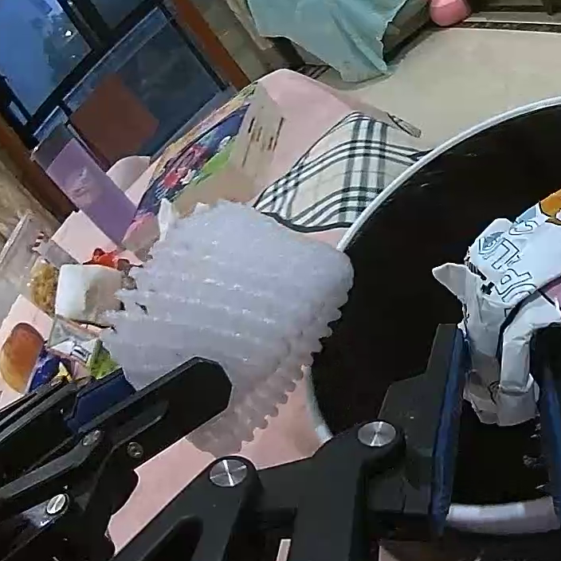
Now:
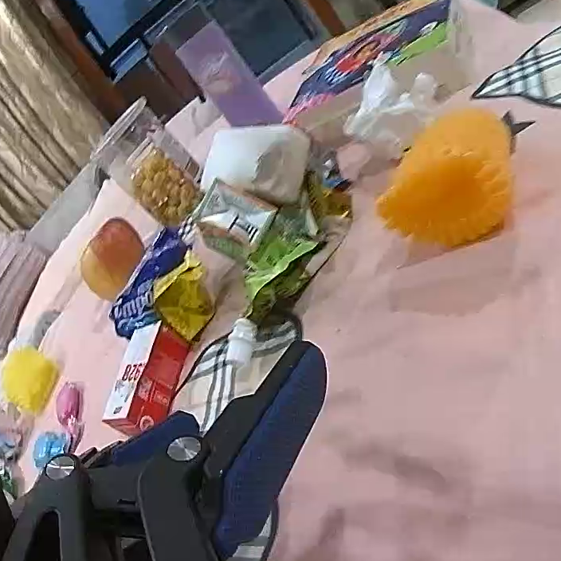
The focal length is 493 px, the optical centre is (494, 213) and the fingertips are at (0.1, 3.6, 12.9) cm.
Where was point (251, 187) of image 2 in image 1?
[82, 318]
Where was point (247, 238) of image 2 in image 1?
[83, 360]
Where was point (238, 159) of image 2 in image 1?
[73, 293]
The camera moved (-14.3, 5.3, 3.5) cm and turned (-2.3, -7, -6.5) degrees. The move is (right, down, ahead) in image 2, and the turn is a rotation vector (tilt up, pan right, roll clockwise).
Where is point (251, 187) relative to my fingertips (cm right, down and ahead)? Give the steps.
In image 1: (82, 318)
Lens distortion: too large to triangulate
Estimated depth ≈ 29.2 cm
Right of the camera ≈ -15.8 cm
Down from the camera ≈ -1.7 cm
From the fingertips = (right, down, depth) − fingertips = (-15.8, -1.7, 29.2) − (0.1, 3.6, 12.9) = (-15.9, -5.3, 16.3) cm
Would the fingertips close on that exact spot? no
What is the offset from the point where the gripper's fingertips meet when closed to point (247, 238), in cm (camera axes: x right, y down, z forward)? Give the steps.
In image 1: (83, 360)
Lens distortion: too large to triangulate
Estimated depth ≈ 27.9 cm
Right of the camera ≈ -15.4 cm
Down from the camera ≈ 1.6 cm
From the fingertips = (right, down, depth) − fingertips = (-15.4, 1.6, 27.9) − (0.1, 3.6, 12.9) = (-15.5, -2.0, 15.0) cm
Would the fingertips close on that exact spot? no
